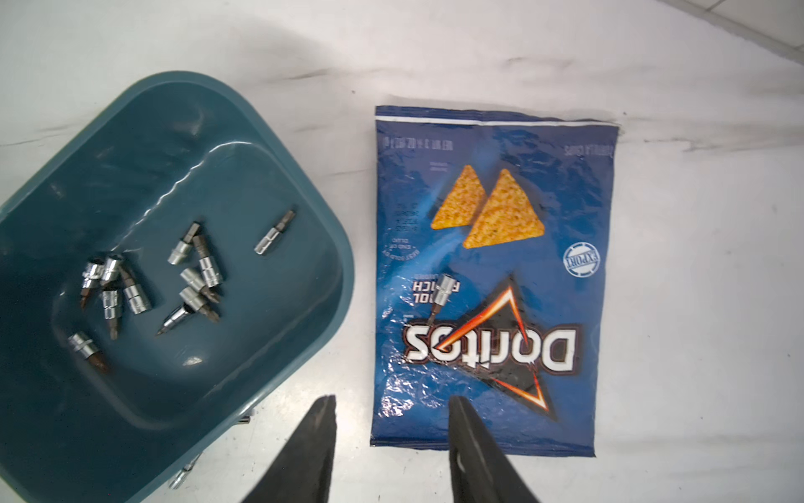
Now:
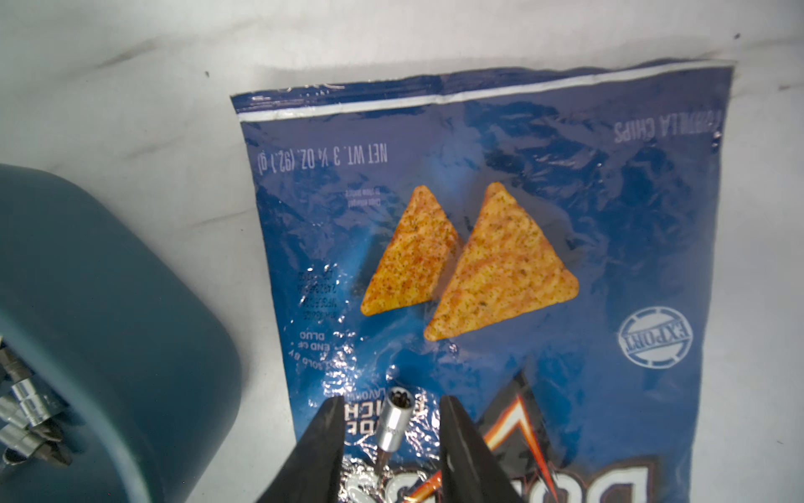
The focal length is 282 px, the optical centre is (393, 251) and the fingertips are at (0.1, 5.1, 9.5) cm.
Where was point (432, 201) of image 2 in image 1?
[473, 173]
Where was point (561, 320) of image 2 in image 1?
[534, 246]
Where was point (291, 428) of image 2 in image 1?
[375, 299]
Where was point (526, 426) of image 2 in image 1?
[512, 302]
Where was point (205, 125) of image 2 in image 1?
[347, 119]
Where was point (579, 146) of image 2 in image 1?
[547, 155]
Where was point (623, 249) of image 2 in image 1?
[568, 211]
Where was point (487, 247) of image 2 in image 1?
[499, 201]
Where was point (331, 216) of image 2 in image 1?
[419, 174]
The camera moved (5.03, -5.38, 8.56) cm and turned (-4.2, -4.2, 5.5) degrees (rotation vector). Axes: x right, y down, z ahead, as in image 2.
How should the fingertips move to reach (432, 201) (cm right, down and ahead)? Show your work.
Same point in image 1: (473, 173)
Lens distortion: small, but non-square pixels can throw off triangulation
Depth by eye ≈ 10.4 cm
Right of the camera ≈ 1.5 cm
Down from the camera ≈ -1.7 cm
Offset = (right, down, depth) − fingertips = (1.5, -1.7, 10.4) − (0.1, 5.1, 9.5) = (1.4, -6.8, 0.9) cm
Between the fingers? no
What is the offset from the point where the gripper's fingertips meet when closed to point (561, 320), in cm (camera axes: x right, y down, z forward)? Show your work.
Same point in image 1: (534, 246)
Lens distortion: small
Without the rotation = (534, 246) rotated by (4.2, 4.2, -5.5) degrees = (560, 209)
Disparity in y = 209 − 320 = -111 px
Pixels from centre = 209 − 251 = -42 px
Depth = (focal length × move down − pixels from centre × move ahead) / disparity = (282 × (-5.38) − (-42) × 8.56) / (-111) = (-1517.16 − (-359.52)) / (-111) = -1157.64 / (-111) = 10.4 cm
Right of the camera ≈ 6.2 cm
Down from the camera ≈ 2.4 cm
Offset = (right, down, depth) − fingertips = (6.2, 2.4, 10.4) − (0.1, 5.1, 9.5) = (6.1, -2.7, 0.9) cm
Between the fingers? no
